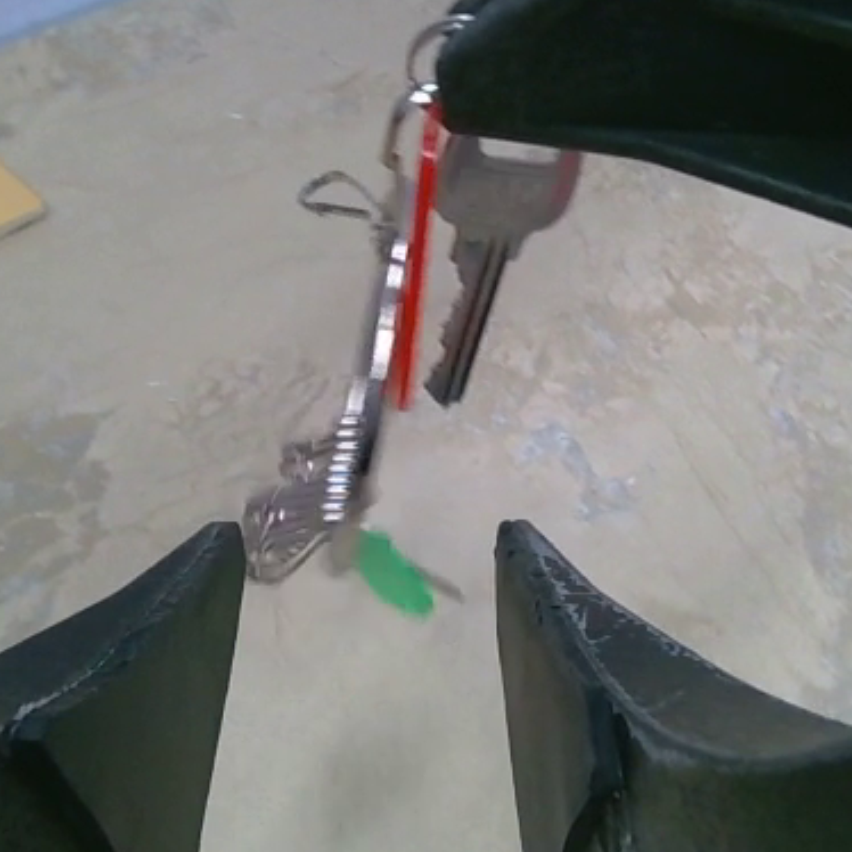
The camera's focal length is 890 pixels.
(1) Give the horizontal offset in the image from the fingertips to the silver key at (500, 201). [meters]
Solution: Close to 0.020 meters to the right.
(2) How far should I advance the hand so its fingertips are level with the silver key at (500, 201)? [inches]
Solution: 1.0 inches more.
